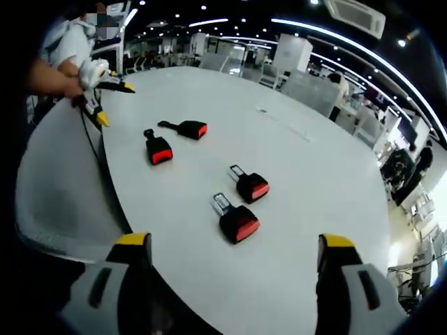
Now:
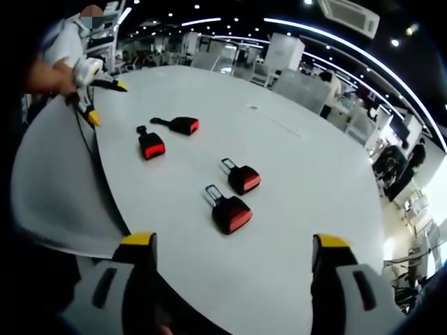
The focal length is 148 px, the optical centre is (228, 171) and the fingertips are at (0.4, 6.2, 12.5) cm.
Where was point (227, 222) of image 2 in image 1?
[234, 231]
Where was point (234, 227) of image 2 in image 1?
[241, 237]
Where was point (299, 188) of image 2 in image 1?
[308, 196]
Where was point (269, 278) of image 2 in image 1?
[275, 288]
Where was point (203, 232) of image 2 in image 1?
[210, 242]
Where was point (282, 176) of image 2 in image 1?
[291, 183]
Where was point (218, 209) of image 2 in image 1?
[226, 218]
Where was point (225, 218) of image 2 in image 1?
[233, 227]
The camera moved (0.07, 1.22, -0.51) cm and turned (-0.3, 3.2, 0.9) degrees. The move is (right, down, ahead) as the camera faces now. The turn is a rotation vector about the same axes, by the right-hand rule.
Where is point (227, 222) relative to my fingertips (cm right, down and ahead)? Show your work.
In image 1: (234, 231)
Lens distortion: small
Without the rotation = (234, 231) rotated by (0.3, -3.2, -0.9) degrees = (227, 230)
Shift in y = 230 - 222 = 8 px, too small to triangulate
Depth by eye ~ 20.3 cm
Right of the camera ~ -0.1 cm
Down from the camera ~ 7.3 cm
From the fingertips = (right, down, depth) - fingertips = (-0.1, 7.3, 20.3) - (0.4, 6.2, 12.5) = (-0.5, 1.1, 7.8) cm
Would closing now pinch that exact spot? no
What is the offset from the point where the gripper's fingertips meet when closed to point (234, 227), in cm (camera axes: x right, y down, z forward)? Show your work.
In image 1: (241, 237)
Lens distortion: small
Without the rotation = (241, 237) rotated by (0.3, -3.2, -0.9) degrees = (234, 236)
Shift in y = 236 - 227 = 9 px, too small to triangulate
Depth by eye ~ 20.7 cm
Right of the camera ~ 0.9 cm
Down from the camera ~ 8.3 cm
From the fingertips = (right, down, depth) - fingertips = (0.9, 8.3, 20.7) - (0.4, 6.2, 12.5) = (0.5, 2.1, 8.2) cm
Would closing now pinch that exact spot? no
